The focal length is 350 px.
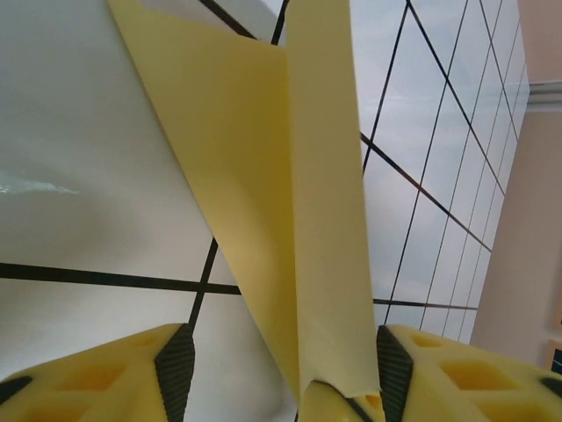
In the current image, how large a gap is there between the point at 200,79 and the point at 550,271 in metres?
0.698

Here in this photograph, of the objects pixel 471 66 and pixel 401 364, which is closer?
pixel 401 364

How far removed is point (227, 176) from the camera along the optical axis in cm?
13.9

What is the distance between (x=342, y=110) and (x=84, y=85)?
73 mm

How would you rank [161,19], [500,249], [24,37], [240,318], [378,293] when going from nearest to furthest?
[24,37] < [161,19] < [240,318] < [378,293] < [500,249]

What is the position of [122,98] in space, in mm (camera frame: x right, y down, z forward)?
(-48, -35, 105)

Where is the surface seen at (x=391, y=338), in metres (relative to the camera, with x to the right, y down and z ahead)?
(0.026, 0.029, 0.080)

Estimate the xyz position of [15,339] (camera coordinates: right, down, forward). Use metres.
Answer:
(-0.073, 0.035, 0.095)

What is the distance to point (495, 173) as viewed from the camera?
51.6 centimetres

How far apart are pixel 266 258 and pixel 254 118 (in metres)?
0.063

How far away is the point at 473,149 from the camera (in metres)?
0.404

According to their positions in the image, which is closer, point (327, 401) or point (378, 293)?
point (327, 401)

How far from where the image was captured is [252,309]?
0.163m

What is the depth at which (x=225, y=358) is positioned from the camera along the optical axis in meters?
0.157

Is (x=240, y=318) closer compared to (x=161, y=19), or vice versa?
(x=161, y=19)

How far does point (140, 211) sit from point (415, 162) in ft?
0.760

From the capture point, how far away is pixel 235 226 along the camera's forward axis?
14.6cm

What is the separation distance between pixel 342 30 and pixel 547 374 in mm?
87

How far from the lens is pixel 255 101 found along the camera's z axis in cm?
14.3

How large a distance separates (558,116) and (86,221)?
81.0cm

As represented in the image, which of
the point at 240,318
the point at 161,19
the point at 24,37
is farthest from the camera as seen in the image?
the point at 240,318

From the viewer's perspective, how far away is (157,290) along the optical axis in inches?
4.94

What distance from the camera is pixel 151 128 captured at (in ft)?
0.372
